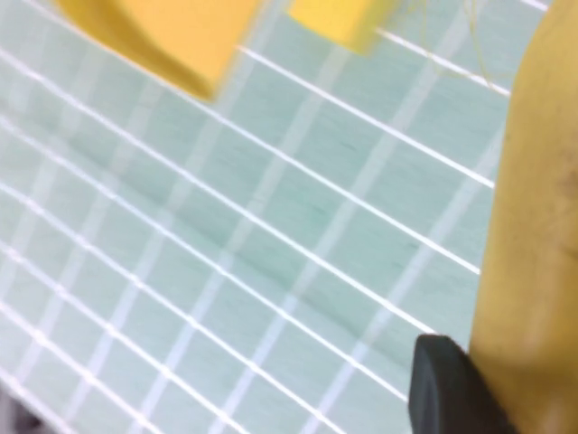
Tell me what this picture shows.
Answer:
A blurry close-up shows a large smooth, yellowish-brown object at the right with a dark piece below it, and yellow-orange objects at the top, against a pale green surface with a white grid.
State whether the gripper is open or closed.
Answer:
It can't be told from this view
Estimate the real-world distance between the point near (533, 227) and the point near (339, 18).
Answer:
7.4 in
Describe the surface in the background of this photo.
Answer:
It is a pale green surface crossed by a grid of white lines.
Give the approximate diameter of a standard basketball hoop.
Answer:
About 18 inches (46 cm)
